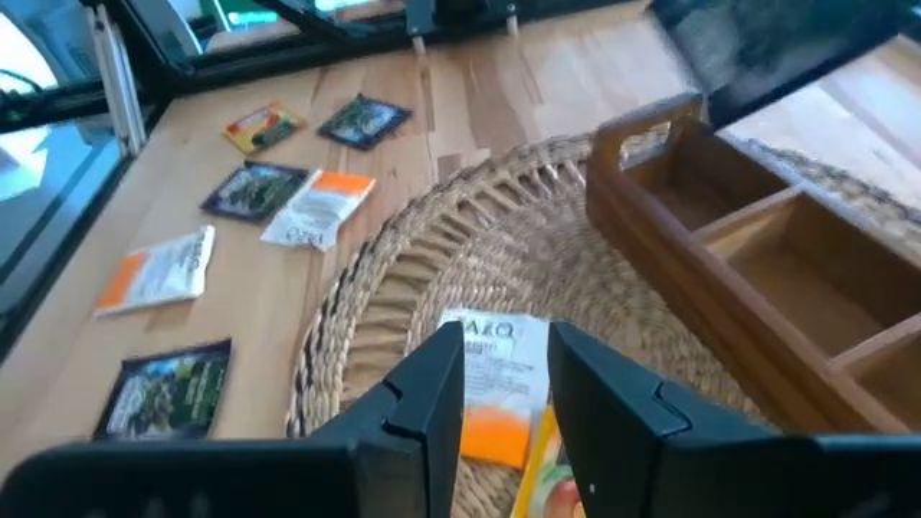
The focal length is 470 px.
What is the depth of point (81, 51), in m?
1.51
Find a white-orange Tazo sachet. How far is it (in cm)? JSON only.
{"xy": [159, 278], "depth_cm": 34.4}
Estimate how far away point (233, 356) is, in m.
0.29
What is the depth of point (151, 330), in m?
0.32
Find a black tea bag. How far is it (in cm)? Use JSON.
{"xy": [366, 121], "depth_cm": 44.5}
